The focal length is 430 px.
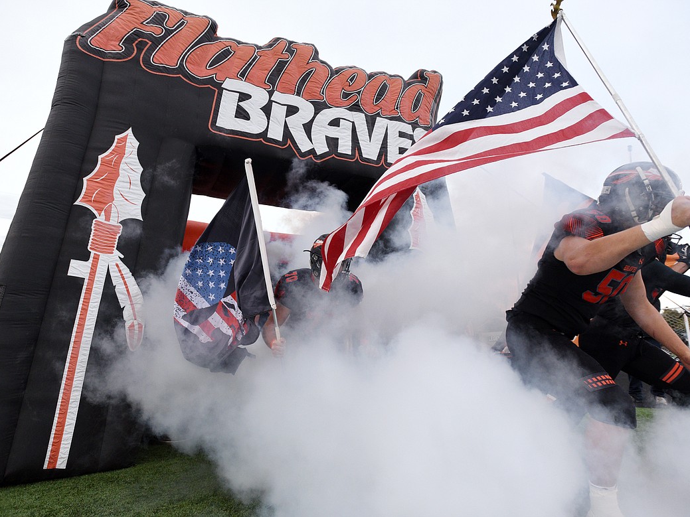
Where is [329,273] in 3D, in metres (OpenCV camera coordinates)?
(-0.10, 0.09, 2.75)

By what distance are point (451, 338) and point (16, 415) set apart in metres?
3.15

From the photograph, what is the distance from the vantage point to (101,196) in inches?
142

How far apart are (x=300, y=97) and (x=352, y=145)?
75cm

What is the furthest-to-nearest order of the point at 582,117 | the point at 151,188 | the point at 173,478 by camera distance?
the point at 151,188
the point at 173,478
the point at 582,117

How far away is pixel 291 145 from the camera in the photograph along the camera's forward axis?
4.45m

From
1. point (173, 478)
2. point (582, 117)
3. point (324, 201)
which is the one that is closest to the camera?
point (582, 117)

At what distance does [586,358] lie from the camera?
2.21m

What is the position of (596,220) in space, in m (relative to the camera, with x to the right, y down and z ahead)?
(1.27, -0.19, 2.15)

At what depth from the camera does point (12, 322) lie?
10.3 feet

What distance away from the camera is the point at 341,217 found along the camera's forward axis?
4978mm

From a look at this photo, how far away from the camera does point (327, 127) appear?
466cm

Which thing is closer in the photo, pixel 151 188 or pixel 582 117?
pixel 582 117

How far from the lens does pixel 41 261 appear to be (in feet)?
10.8

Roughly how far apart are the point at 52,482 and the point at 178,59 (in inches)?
145

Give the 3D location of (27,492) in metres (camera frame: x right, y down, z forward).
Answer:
(-2.12, 1.57, 2.90)

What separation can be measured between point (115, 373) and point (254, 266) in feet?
4.91

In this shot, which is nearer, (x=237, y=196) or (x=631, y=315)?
(x=631, y=315)

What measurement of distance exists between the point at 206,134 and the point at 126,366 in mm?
2197

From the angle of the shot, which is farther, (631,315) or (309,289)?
(309,289)

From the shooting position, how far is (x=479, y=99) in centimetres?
265

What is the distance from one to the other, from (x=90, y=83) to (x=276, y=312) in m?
2.56

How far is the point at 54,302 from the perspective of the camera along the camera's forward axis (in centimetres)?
332
